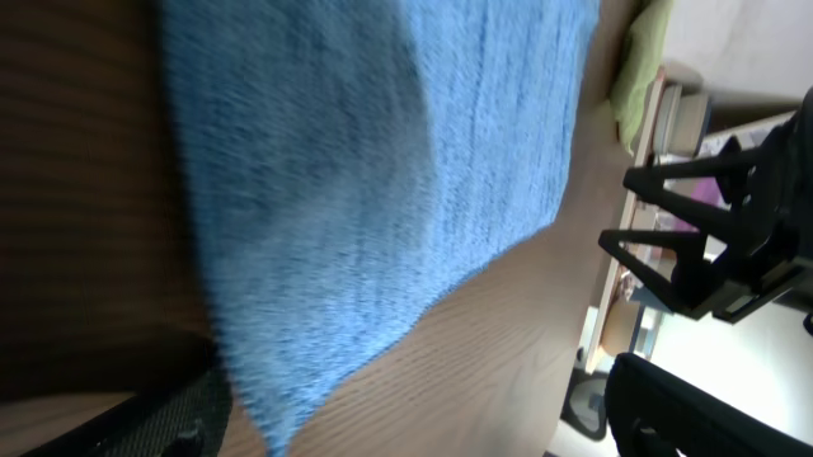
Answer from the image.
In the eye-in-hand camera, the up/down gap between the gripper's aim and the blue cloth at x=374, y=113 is 5.0 centimetres up.
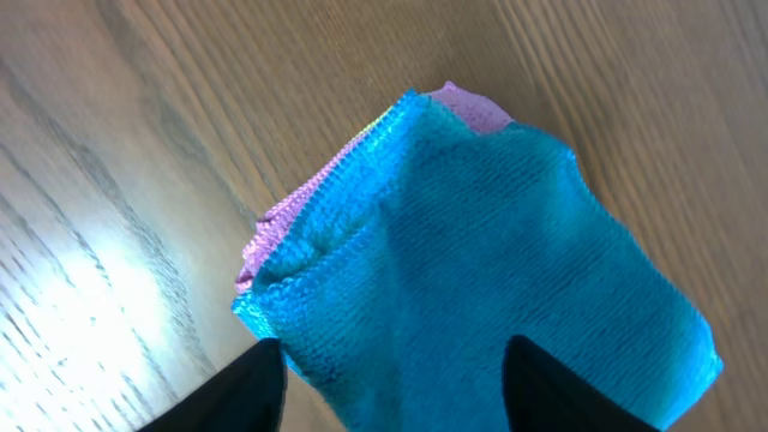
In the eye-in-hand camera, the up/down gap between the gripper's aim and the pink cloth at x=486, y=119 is 2.4 centimetres up.
